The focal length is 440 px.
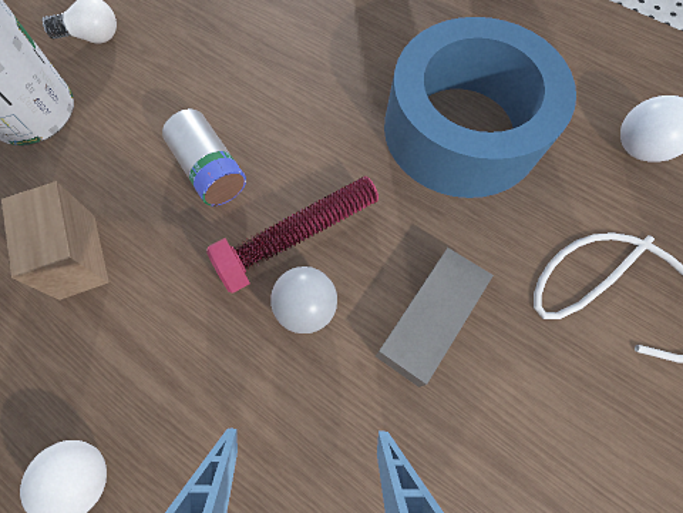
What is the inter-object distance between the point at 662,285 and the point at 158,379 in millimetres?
322

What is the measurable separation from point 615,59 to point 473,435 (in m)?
0.310

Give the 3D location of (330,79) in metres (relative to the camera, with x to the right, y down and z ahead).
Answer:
(-0.009, -0.140, 0.345)

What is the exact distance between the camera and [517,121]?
0.327 m

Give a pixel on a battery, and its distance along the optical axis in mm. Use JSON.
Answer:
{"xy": [204, 157], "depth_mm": 277}

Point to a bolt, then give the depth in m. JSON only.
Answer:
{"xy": [289, 232], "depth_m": 0.273}

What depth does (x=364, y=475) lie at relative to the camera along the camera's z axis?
24.6 centimetres

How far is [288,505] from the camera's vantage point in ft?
0.783

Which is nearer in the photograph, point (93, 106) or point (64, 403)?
point (64, 403)

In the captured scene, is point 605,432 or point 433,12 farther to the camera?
point 433,12

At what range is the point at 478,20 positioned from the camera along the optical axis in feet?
1.004

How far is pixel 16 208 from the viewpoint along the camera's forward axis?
0.242 m

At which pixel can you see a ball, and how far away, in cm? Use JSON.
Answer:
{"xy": [303, 299], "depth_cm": 24.0}

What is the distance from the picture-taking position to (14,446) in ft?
0.791

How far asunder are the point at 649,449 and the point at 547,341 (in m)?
0.075

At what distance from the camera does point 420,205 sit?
0.308m

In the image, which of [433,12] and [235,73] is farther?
[433,12]

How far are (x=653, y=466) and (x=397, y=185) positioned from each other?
220mm

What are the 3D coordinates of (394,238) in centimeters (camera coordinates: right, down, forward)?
(3.5, -1.2, 29.8)

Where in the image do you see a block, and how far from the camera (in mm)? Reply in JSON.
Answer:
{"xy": [434, 318], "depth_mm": 258}

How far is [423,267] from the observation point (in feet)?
0.957
